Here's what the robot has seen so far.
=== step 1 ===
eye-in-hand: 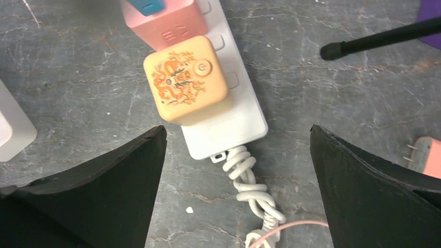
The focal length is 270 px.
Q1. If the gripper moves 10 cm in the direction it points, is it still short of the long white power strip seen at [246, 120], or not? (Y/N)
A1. N

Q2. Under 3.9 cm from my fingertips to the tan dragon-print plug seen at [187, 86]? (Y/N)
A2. N

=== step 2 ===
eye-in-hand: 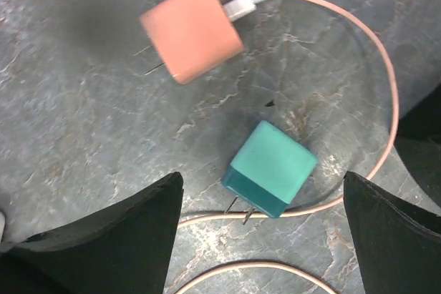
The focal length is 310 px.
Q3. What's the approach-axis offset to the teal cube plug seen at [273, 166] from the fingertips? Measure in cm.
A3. 1.8 cm

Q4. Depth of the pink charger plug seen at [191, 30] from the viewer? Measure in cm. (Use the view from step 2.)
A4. 16.2 cm

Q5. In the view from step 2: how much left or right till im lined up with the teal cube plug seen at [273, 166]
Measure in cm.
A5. right 0.5 cm

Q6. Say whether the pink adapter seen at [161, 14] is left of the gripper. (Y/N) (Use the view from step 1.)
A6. Y

